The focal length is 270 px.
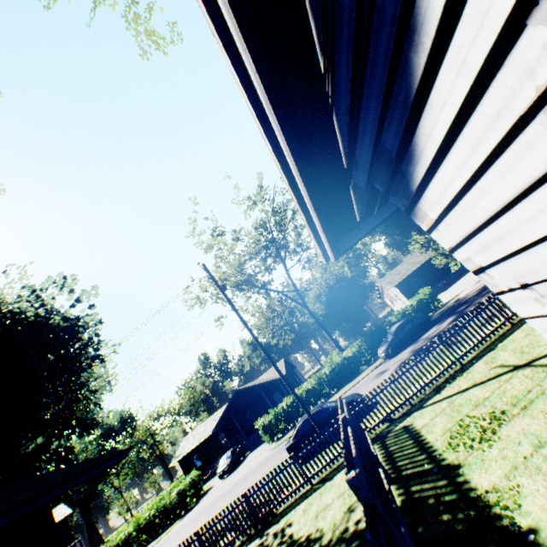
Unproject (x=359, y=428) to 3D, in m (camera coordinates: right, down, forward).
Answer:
(3.01, 5.44, 9.59)

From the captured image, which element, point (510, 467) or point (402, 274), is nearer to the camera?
point (510, 467)

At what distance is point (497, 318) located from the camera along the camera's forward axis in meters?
10.9

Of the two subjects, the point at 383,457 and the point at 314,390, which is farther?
the point at 314,390

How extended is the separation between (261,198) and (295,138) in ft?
89.4

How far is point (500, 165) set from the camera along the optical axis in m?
1.38

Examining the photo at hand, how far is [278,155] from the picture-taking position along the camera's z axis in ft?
7.55

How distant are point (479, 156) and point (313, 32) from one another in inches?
53.6

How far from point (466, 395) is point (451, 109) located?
385 inches

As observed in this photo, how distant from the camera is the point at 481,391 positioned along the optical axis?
802 cm

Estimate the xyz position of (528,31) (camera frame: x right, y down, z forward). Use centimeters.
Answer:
(89, -85, 96)

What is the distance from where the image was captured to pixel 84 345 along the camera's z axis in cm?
1686

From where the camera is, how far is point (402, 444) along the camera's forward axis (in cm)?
855

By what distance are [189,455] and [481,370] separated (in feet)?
143

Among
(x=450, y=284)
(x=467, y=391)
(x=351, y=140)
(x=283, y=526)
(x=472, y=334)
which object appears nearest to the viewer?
(x=351, y=140)

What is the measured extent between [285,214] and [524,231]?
3108 cm

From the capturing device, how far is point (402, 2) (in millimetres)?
1242

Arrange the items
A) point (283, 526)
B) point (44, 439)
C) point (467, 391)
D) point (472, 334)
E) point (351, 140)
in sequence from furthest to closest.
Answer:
point (44, 439), point (472, 334), point (283, 526), point (467, 391), point (351, 140)

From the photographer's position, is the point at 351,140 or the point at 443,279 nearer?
the point at 351,140

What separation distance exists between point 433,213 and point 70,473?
6.05 m

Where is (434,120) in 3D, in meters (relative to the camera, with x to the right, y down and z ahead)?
(0.89, -0.85, 1.52)

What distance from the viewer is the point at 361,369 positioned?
86.2 ft

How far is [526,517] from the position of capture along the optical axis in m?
4.07
